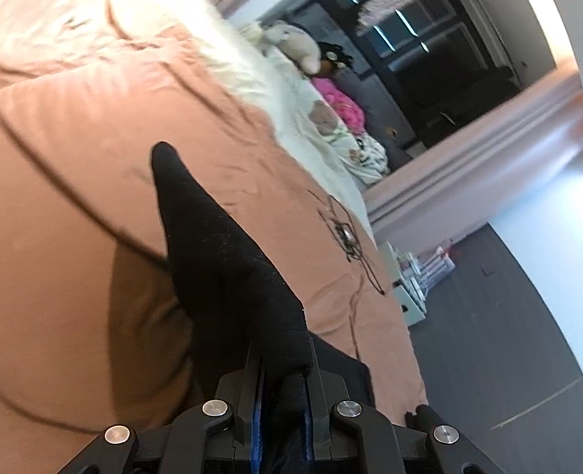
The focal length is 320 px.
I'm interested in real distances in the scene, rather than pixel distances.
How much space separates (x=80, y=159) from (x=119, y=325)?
213 mm

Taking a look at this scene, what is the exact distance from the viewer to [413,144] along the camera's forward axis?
2547mm

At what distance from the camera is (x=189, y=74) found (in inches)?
27.38

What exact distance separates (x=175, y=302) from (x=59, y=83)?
382mm

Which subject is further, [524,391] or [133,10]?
[524,391]

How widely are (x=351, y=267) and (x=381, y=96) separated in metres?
2.017

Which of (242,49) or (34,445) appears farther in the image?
(242,49)

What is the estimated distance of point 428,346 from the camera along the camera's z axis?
1734mm

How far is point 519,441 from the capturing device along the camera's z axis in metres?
1.026

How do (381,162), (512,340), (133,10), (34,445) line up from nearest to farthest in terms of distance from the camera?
(34,445) < (133,10) < (512,340) < (381,162)

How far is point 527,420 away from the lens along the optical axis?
106.6cm

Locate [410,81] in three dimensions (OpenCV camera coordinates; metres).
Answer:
(0.985, -1.292, 2.270)

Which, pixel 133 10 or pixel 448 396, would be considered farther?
pixel 448 396

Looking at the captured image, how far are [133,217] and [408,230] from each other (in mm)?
1803

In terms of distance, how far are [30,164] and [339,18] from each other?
96.58 inches

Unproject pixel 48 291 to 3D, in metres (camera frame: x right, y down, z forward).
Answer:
(-0.207, 0.042, 0.210)

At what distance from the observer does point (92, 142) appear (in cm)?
34.7

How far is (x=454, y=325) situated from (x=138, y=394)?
6.242ft

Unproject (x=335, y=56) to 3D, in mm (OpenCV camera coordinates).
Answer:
(319, -1284, 1972)

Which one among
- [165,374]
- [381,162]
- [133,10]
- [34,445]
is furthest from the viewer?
[381,162]

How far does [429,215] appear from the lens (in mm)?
1829

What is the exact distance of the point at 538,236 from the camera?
1632mm

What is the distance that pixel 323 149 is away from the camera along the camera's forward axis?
1.449 m
